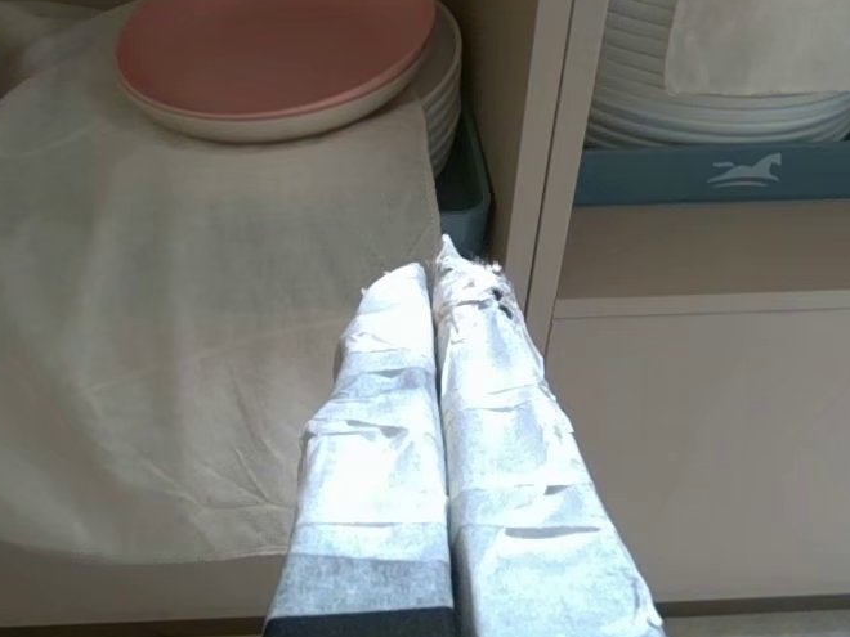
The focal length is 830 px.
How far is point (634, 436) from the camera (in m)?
0.540
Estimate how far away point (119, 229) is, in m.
0.446
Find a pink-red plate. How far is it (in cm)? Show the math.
Position in the image: (287, 28)
Edges: (117, 62), (435, 4)
Apparent size = sqrt((435 - 117)**2 + (62 - 4)**2) = 323 px
Physical size ~ 19.1 cm
Depth = focal length * physical size / apparent size = 830 * 19.1 / 323 = 49.1 cm
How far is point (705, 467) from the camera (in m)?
0.569
